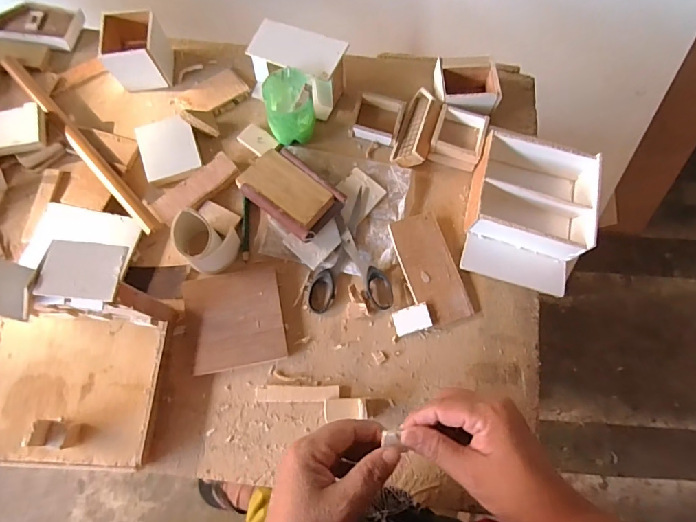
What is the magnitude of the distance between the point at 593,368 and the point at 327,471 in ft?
4.093

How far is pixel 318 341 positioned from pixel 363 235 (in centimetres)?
13.1

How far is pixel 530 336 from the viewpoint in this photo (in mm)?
462

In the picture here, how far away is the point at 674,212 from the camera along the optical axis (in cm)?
155.0

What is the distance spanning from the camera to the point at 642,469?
1.197 m

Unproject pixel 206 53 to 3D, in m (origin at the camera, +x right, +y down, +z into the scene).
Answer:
(-0.193, -0.284, 0.578)

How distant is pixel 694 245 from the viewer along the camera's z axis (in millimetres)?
1438

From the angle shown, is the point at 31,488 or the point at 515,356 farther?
the point at 31,488

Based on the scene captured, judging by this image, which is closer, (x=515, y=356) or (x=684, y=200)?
(x=515, y=356)

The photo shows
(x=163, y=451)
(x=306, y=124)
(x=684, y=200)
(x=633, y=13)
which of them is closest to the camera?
(x=163, y=451)

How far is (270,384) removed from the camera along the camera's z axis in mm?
436

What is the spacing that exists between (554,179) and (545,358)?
915 mm

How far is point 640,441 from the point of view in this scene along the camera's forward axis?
3.993ft

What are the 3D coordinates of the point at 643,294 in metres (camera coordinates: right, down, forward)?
(0.950, 0.107, 1.357)

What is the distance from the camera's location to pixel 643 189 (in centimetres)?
135.9

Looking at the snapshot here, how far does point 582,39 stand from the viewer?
0.888m

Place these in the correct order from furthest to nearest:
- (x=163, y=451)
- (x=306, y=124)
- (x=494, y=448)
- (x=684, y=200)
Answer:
1. (x=684, y=200)
2. (x=306, y=124)
3. (x=163, y=451)
4. (x=494, y=448)

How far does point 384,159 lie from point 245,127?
180 mm

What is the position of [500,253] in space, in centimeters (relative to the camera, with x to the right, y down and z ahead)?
(17.7, -0.8, 49.0)

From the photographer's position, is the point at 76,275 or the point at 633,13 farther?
the point at 633,13

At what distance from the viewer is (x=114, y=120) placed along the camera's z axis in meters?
0.540

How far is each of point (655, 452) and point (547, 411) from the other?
0.313 m

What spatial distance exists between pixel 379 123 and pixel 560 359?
1057 millimetres
